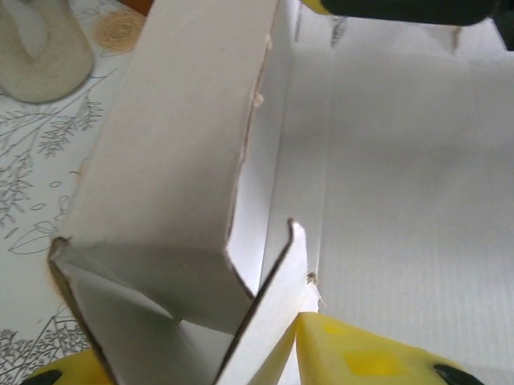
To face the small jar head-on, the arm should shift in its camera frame up.
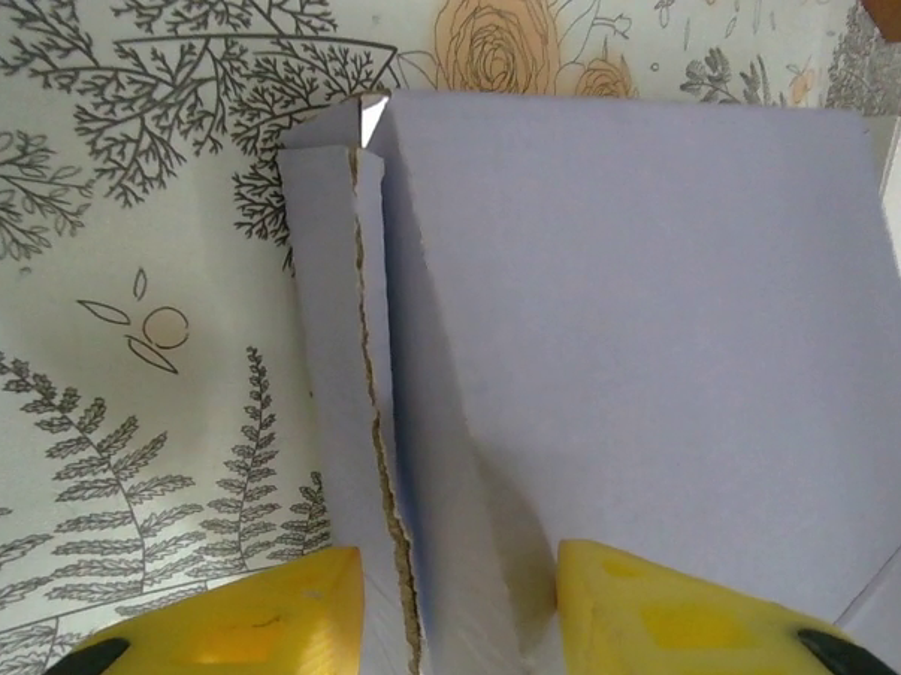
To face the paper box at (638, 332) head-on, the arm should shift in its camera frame up.
